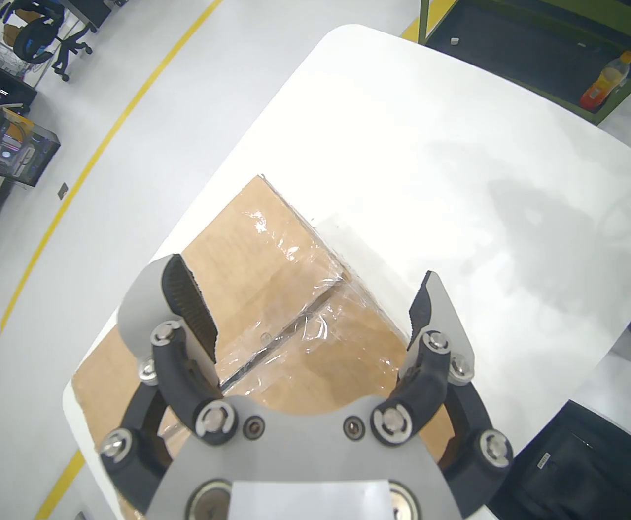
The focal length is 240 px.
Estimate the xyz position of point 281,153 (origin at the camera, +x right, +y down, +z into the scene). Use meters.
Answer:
(-0.044, -0.188, 0.402)

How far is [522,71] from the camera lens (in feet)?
2.229

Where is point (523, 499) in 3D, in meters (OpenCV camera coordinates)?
(0.483, 0.530, 0.445)

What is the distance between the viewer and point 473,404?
75 millimetres

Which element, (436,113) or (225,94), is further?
(225,94)

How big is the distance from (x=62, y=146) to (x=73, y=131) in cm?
15.5

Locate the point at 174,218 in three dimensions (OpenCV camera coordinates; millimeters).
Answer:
(-736, -243, 1290)

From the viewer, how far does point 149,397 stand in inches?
3.02

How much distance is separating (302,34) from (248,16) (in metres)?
0.544

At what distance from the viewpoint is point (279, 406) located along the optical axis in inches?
7.23

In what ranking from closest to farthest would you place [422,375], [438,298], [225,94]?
[422,375]
[438,298]
[225,94]

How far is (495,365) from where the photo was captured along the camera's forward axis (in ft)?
0.863

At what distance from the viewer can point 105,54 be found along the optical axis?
1.949 meters

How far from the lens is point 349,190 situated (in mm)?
366

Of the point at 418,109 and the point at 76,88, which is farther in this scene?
the point at 76,88

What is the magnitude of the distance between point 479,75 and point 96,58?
3249 mm

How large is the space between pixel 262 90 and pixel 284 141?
3.805ft

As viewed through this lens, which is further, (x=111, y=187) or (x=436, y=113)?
(x=111, y=187)

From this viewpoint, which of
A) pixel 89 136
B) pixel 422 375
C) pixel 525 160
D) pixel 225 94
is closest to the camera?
pixel 422 375

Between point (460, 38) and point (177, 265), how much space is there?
122.6 cm

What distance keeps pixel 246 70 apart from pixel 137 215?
1088 millimetres

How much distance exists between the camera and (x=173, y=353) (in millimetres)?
76

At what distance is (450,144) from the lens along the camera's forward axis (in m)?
0.308
